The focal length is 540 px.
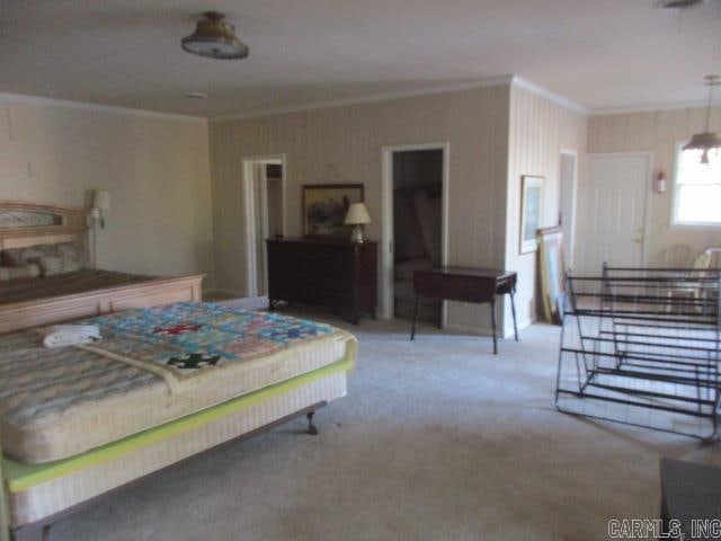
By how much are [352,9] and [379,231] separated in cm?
303

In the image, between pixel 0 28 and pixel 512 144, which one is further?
pixel 512 144

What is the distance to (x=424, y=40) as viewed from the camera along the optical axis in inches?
148

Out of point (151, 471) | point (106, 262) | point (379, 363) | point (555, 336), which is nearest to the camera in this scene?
point (151, 471)

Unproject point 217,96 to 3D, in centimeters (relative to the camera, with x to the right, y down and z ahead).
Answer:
(-154, -188, 579)

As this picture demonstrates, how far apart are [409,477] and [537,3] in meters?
2.68

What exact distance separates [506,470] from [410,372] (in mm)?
1553

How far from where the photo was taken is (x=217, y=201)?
7527 millimetres

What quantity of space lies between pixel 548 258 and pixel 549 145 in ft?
4.14

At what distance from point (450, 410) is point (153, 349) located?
188cm

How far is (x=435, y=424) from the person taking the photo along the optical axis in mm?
3320

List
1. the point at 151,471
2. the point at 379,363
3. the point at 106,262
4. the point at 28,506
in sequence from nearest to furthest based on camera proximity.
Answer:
the point at 28,506, the point at 151,471, the point at 379,363, the point at 106,262

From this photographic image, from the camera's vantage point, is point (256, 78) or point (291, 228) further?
point (291, 228)

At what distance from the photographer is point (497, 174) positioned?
5145mm

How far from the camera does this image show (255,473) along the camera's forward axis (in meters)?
2.76

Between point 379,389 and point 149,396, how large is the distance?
1.89 m

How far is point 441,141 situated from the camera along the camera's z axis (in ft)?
17.8

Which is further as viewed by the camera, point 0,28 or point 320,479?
point 0,28

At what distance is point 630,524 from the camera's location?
232 centimetres

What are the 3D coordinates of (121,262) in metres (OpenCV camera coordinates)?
(-2.92, -0.10, 6.55)

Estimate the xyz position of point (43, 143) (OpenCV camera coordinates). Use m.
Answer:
(-3.40, -1.36, 5.77)

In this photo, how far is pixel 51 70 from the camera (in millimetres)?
4559

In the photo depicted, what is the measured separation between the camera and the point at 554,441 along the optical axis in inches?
121
